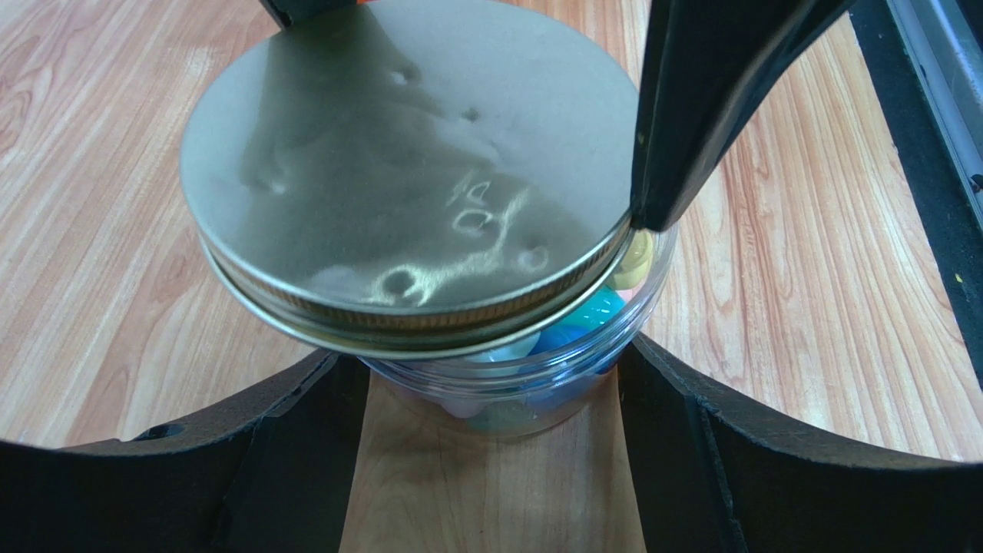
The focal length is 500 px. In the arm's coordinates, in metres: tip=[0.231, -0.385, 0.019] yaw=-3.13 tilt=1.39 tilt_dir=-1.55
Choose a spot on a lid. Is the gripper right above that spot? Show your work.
Lid: at (408, 143)
Where the gripper would land: (496, 344)
Gap right in the image ≈ -0.010 m
Gap up in the image ≈ 0.004 m
Image right, in the arm's axes = (cos(yaw), sin(yaw)) = (cos(-3.13), sin(-3.13)) = (-1.000, -0.012)
Image up, in the arm's axes = (-sin(yaw), cos(yaw)) = (0.012, -1.000)
Move = gap right × image right + gap up × image up = -0.010 × (-1.000, -0.012) + 0.004 × (0.012, -1.000) = (0.010, -0.004) m
Target = tip + move = (0.231, -0.385) + (0.010, -0.004) = (0.241, -0.389) m
Distance to move = √(0.010² + (-0.004)²) = 0.011 m
Lined up (within 0.02 m)? 0.011 < 0.02, so yes
